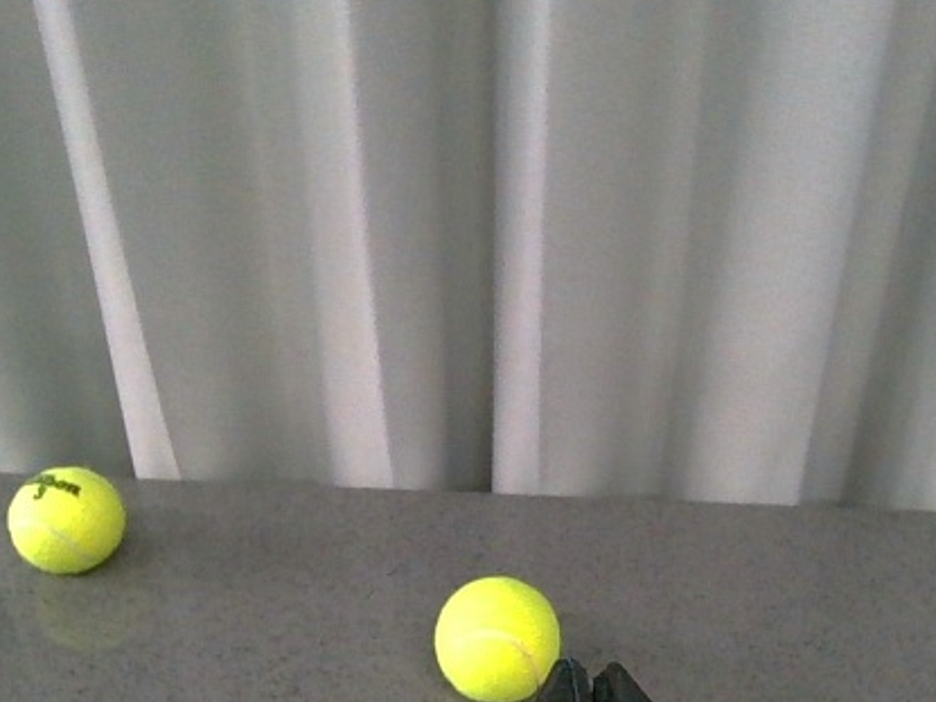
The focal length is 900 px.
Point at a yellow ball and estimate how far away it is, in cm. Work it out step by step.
Position in the image: (497, 633)
Edges: (434, 639), (558, 639)
Span in pixels = 558 - 434 = 124 px
Real span ≈ 6.5 cm
Depth = focal length · real span / span in pixels = 900 · 6.5 / 124 = 47.2 cm
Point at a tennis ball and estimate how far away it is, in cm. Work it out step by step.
Position in the image: (66, 513)
Edges: (15, 546), (117, 494)
Span in pixels = √((117 - 15)² + (546 - 494)²) = 114 px
Real span ≈ 6.8 cm
Depth = focal length · real span / span in pixels = 900 · 6.8 / 114 = 53.7 cm
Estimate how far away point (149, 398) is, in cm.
65.5
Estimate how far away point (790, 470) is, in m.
0.665
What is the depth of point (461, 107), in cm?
56.8
